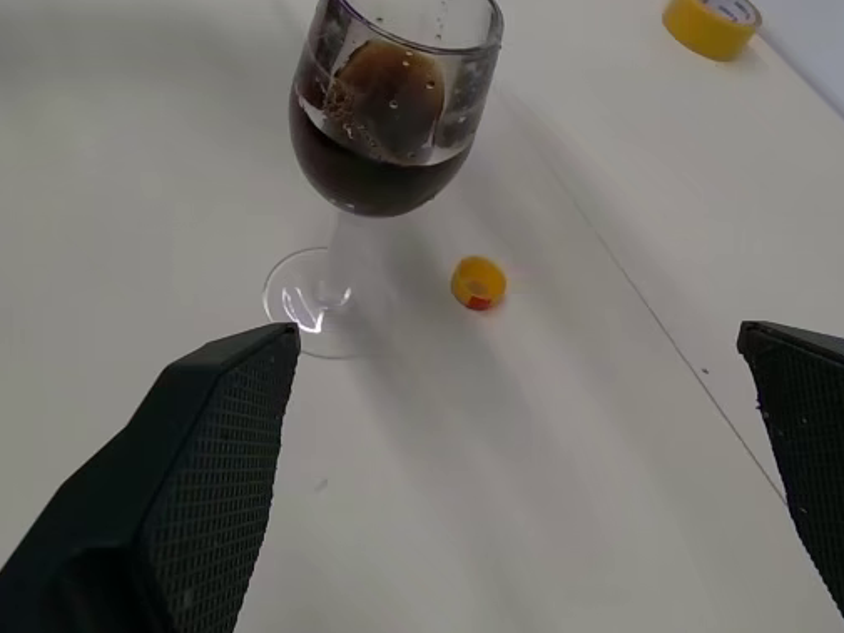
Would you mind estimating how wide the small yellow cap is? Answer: Probably around 3.1 cm.
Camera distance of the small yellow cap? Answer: It's 36.5 cm away.
